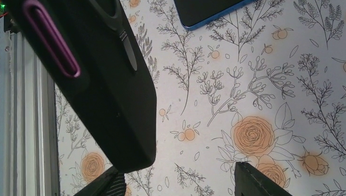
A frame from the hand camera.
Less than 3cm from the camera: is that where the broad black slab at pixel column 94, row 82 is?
No.
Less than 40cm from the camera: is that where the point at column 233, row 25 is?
Yes.
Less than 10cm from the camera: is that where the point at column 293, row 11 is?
No.
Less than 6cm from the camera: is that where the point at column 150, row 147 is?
No.
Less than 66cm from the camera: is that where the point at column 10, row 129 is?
Yes.
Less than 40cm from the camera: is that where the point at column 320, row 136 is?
Yes.
